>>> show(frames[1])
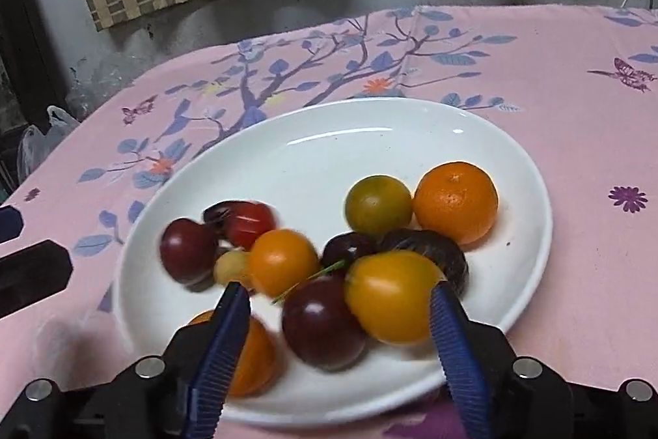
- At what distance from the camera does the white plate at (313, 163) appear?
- Approximately 0.302 m.
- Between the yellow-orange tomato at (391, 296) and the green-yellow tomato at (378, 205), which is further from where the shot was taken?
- The green-yellow tomato.
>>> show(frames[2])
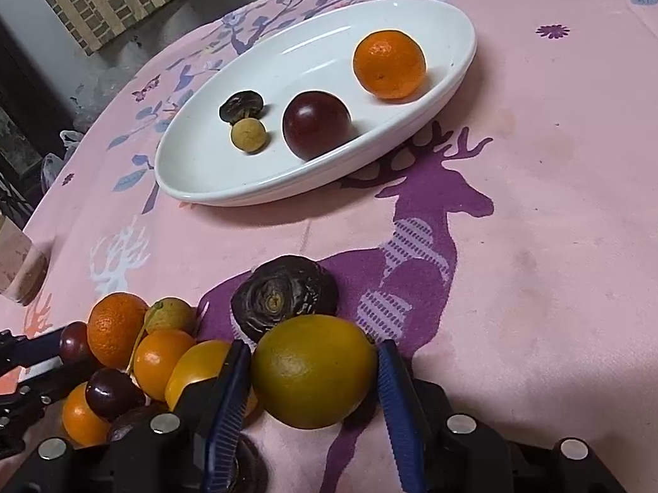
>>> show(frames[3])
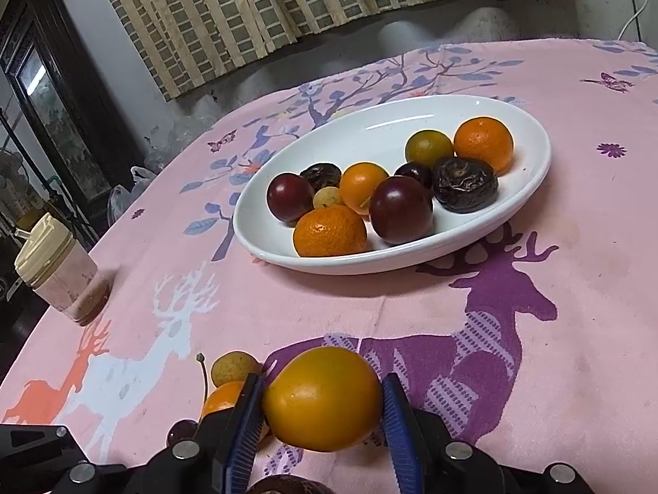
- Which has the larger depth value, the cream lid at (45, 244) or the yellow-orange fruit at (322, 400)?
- The cream lid.
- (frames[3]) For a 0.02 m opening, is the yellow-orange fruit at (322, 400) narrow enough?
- No.
